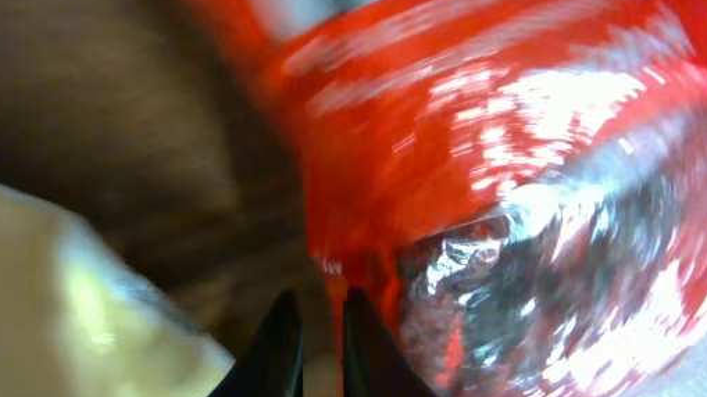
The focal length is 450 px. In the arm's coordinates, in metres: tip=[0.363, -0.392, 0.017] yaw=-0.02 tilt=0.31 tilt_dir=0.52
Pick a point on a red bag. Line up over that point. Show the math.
Red bag: at (489, 49)
Where the gripper would land: (299, 257)
Gap right in the image ≈ 0.048 m
Gap up in the image ≈ 0.052 m
Image right, in the arm's axes = (cos(yaw), sin(yaw)) = (cos(-0.02), sin(-0.02)) = (1.000, -0.020)
Image up, in the arm's axes = (-sin(yaw), cos(yaw)) = (0.020, 1.000)
Move = gap right × image right + gap up × image up = 0.048 × (1.000, -0.020) + 0.052 × (0.020, 1.000) = (0.049, 0.051) m
Goal = tip + move = (0.363, -0.392) + (0.049, 0.051) = (0.412, -0.341) m
Length of the move = √(0.049² + 0.051²) = 0.071 m
Lined up to begin with (within 0.02 m)? 0.071 ≥ 0.02, so no
